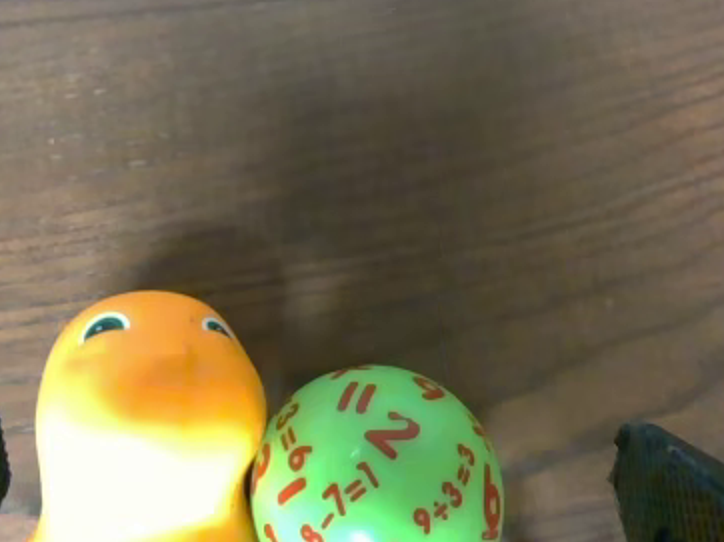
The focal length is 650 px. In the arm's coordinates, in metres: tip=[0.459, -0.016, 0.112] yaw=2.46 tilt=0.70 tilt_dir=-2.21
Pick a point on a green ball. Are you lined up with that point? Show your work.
Green ball: at (379, 505)
Spot straight below the gripper: (312, 446)
Error right in the image ≈ 0.015 m
Error up in the image ≈ -0.012 m
Image right, in the arm's axes = (cos(yaw), sin(yaw)) = (cos(2.46), sin(2.46)) = (-0.777, 0.630)
Image up, in the arm's axes = (-sin(yaw), cos(yaw)) = (-0.630, -0.777)
Move = error right * image right + error up * image up = 0.015 * (-0.777, 0.630) + (-0.012) * (-0.630, -0.777) = (-0.004, 0.019) m
Goal = tip + move = (0.459, -0.016) + (-0.004, 0.019) = (0.455, 0.003) m
Distance to move = sqrt((-0.004)^2 + 0.019^2) = 0.019 m
Lined up (within 0.02 m)? 0.019 < 0.02, so yes
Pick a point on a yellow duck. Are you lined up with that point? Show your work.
Yellow duck: at (153, 401)
Spot straight below the gripper: (312, 446)
Error right in the image ≈ -0.037 m
Error up in the image ≈ 0.010 m
Image right, in the arm's axes = (cos(yaw), sin(yaw)) = (cos(2.46), sin(2.46)) = (-0.777, 0.630)
Image up, in the arm's axes = (-sin(yaw), cos(yaw)) = (-0.630, -0.777)
Move = error right * image right + error up * image up = -0.037 * (-0.777, 0.630) + 0.010 * (-0.630, -0.777) = (0.022, -0.031) m
Goal = tip + move = (0.459, -0.016) + (0.022, -0.031) = (0.481, -0.047) m
Distance to move = sqrt(0.022^2 + (-0.031)^2) = 0.038 m
Lined up (within 0.02 m)? 0.038 >= 0.02, so no
